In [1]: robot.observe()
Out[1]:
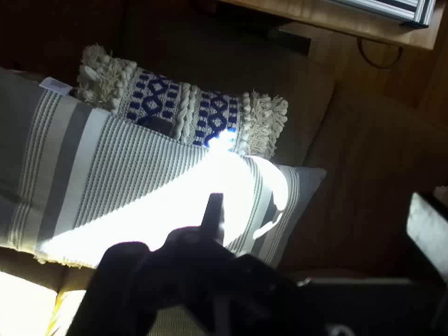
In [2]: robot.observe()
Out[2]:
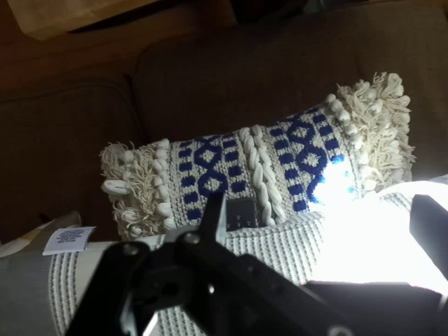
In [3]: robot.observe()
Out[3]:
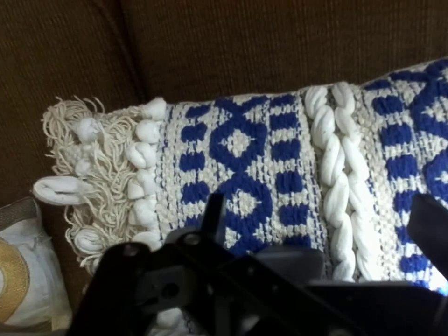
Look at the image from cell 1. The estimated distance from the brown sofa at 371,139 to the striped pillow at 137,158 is 687 mm.
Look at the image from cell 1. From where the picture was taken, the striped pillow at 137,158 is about 587 mm away.
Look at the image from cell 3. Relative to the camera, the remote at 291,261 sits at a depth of 205 mm.
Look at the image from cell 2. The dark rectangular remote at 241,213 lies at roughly 435 mm from the camera.
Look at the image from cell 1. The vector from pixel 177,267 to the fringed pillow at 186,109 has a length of 630 mm.
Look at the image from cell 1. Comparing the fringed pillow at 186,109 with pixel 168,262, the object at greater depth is the fringed pillow at 186,109.
